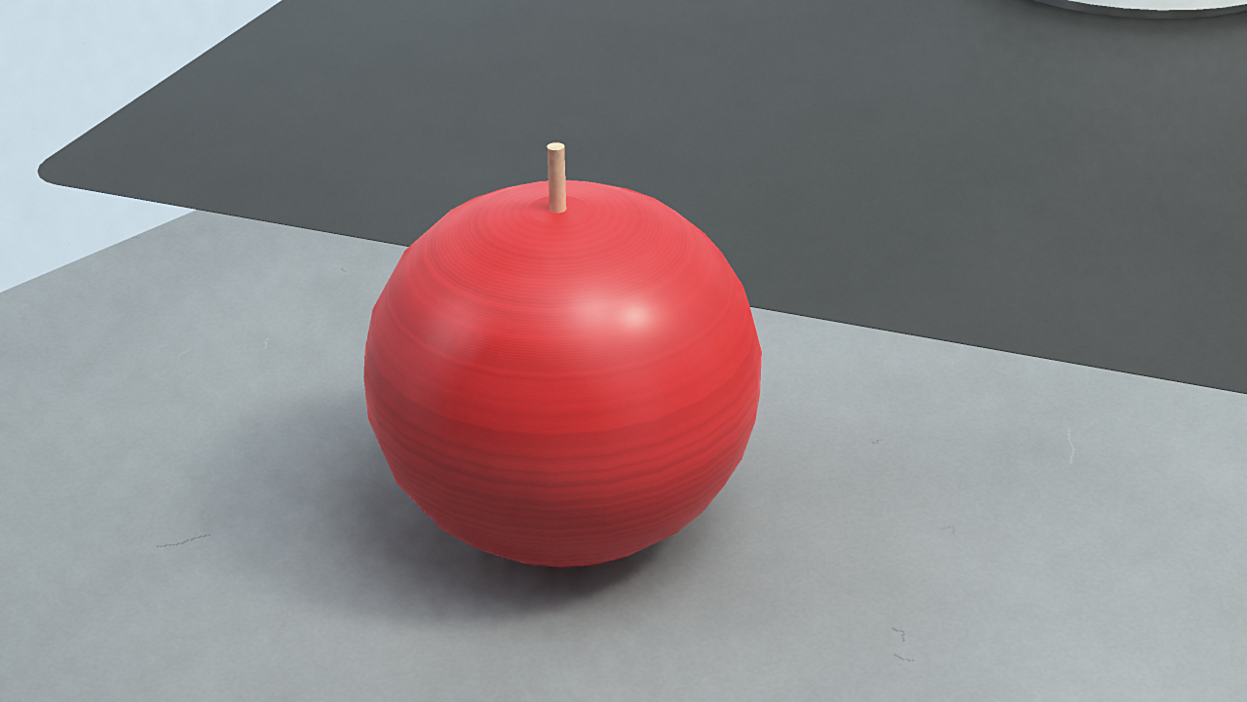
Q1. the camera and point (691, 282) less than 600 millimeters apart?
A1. Yes.

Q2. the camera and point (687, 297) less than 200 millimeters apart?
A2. No.

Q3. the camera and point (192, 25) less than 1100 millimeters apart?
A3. No.

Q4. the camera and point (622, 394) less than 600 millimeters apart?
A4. Yes.

